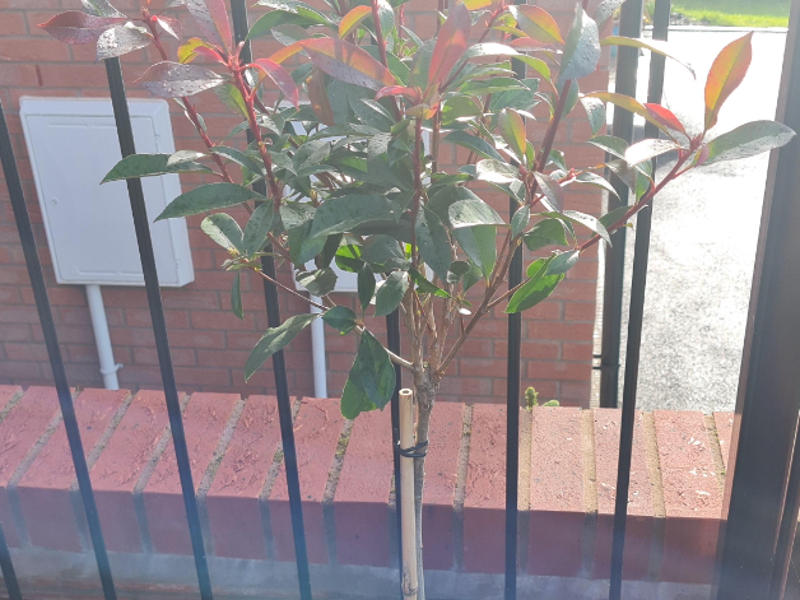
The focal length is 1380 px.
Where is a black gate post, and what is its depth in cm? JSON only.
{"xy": [798, 219], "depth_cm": 166.4}
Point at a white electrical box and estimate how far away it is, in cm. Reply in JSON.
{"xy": [97, 204], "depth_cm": 347.9}
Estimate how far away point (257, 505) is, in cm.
200.7
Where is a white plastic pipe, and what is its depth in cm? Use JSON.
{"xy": [102, 338], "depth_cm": 375.4}
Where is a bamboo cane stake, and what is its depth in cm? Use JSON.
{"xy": [410, 572], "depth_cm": 160.4}
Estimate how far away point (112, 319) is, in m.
3.813
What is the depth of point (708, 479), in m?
2.002
